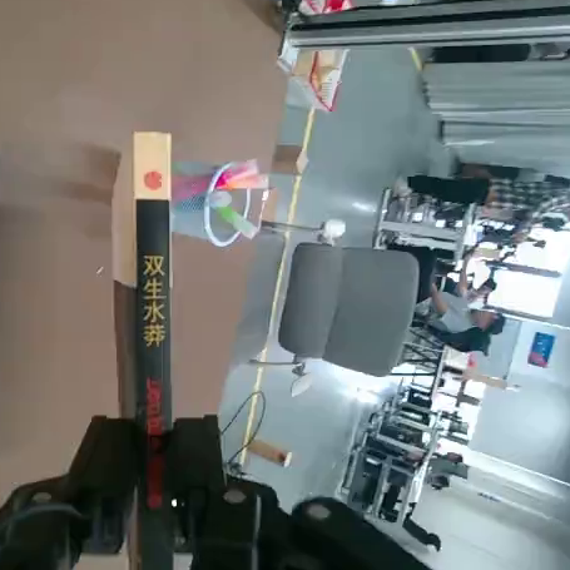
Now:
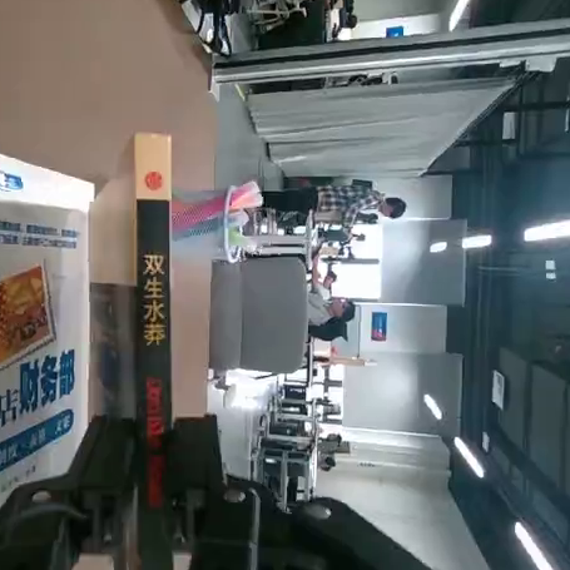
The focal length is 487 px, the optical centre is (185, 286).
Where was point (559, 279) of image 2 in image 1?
out of view
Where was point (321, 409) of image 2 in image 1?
[447, 423]
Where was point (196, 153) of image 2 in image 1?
[244, 123]
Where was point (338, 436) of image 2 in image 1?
[459, 457]
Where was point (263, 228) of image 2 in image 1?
[417, 216]
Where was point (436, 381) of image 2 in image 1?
out of view
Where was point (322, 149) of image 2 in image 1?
[511, 134]
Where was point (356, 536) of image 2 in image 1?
on the gripper
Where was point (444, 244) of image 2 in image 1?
out of view
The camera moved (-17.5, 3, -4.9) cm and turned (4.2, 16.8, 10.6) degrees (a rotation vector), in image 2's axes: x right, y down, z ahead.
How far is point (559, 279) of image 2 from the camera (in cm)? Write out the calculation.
Same point in image 1: out of view, so can't triangulate
Depth ≈ 434.0 cm
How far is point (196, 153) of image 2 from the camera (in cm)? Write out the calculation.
Same point in image 1: (244, 123)
Lens distortion: small
Without the rotation = (244, 123) rotated by (-4.2, -16.8, -10.6) degrees = (73, 165)
Disparity in x = 73 - 196 = -123 px
Pixels from centre = 73 - 185 = -112 px
Depth = (focal length * move right - pixels from centre * move ahead) / disparity = (487 * (-17.5) - (-112) * (-4.9)) / (-123) = (-8522.5 - 548.8) / (-123) = -9071.3 / (-123) = 73.8 cm
